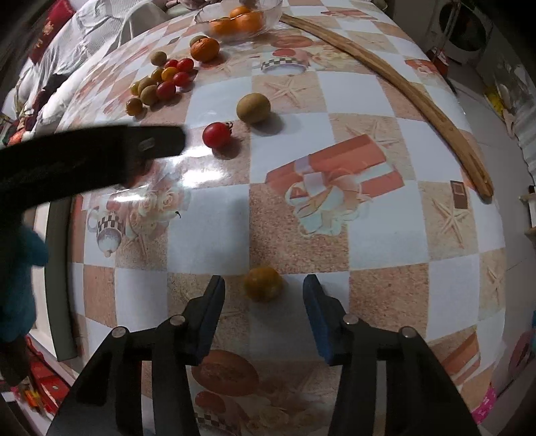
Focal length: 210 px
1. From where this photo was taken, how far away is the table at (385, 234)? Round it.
12 cm
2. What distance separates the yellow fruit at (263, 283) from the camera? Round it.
11 cm
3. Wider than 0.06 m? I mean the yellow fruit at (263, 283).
No
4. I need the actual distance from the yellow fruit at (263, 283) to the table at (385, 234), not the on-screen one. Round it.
9 cm
